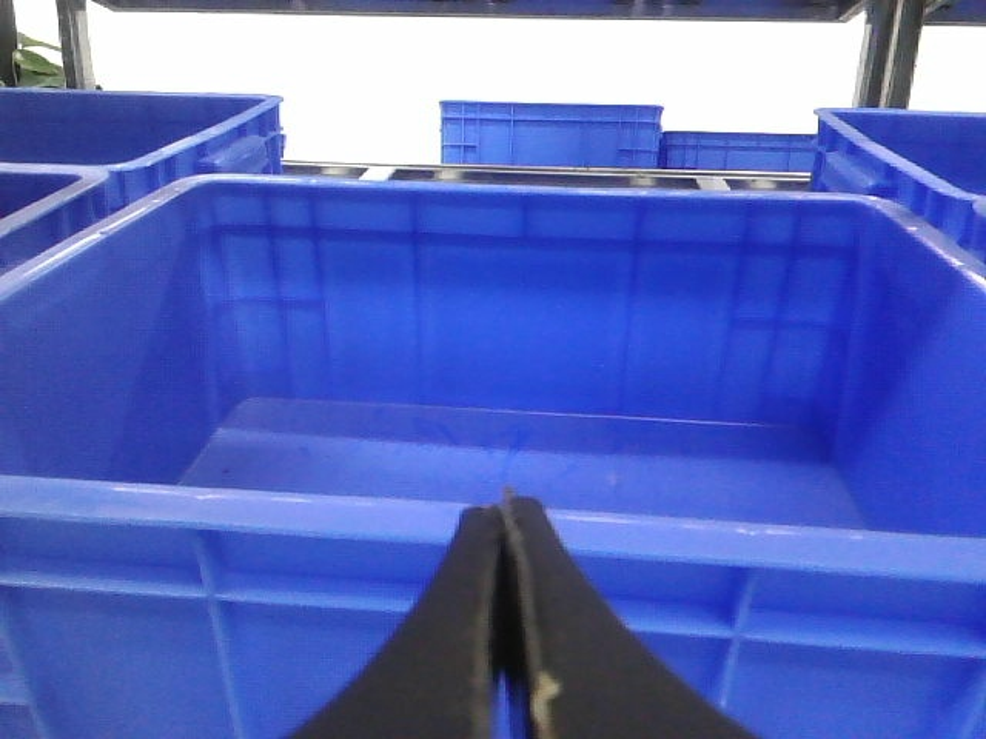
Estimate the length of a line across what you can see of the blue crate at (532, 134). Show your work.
True span ≈ 42.2 cm
Edges: (442, 132), (659, 137)
Span in pixels = √((659 − 442)² + (137 − 132)²) = 217 px
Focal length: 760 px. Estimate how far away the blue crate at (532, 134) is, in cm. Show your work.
Depth = focal length × true span / span in pixels = 760 × 42.2 / 217 = 147.8 cm
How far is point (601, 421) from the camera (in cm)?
52.2
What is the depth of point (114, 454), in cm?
38.8
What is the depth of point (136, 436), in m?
0.409
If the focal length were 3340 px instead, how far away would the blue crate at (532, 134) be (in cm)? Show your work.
Depth = focal length × true span / span in pixels = 3340 × 42.2 / 217 = 649.5 cm
